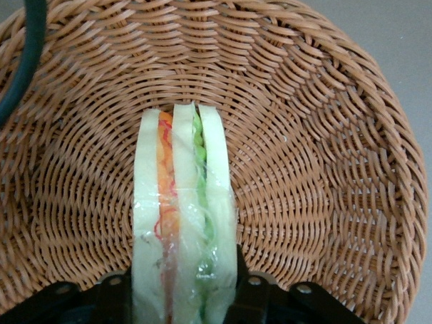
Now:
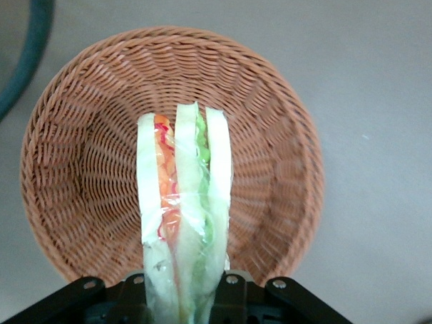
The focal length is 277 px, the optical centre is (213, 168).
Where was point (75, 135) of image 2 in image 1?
[29, 133]
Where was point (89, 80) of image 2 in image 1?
[65, 45]
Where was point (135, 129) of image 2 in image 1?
[131, 137]
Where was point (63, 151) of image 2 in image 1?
[5, 156]
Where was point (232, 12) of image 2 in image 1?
out of view
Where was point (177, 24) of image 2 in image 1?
out of view
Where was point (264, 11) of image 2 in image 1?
out of view
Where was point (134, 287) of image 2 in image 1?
on the gripper
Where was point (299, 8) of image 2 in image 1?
out of view
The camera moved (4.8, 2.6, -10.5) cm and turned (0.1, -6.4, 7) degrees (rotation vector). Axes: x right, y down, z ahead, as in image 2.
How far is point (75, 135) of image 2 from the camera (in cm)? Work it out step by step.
Same point in image 1: (29, 133)
Lens distortion: small
With the camera's turn undone = (29, 133) rotated by (-0.1, 6.4, -7) degrees = (68, 155)
Shift in y = 155 - 135 = 20 px
Pixels from centre = 155 - 168 = -13 px
Depth = (focal length * move down - pixels from centre * move ahead) / shift = (277 * 2.6 - (-13) * (-10.5)) / 20 = (720.2 - 136.5) / 20 = 583.7 / 20 = 29.2 cm
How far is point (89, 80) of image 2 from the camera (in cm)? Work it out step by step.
Same point in image 1: (65, 45)
Lens distortion: small
With the camera's turn undone = (65, 45) rotated by (-0.1, 6.4, -7) degrees = (90, 68)
Shift in y = 68 - 80 = -12 px
Pixels from centre = 68 - 168 = -100 px
Depth = (focal length * move down - pixels from centre * move ahead) / shift = (277 * 2.6 - (-100) * (-10.5)) / (-12) = (720.2 - 1050) / (-12) = -329.8 / (-12) = 27.5 cm
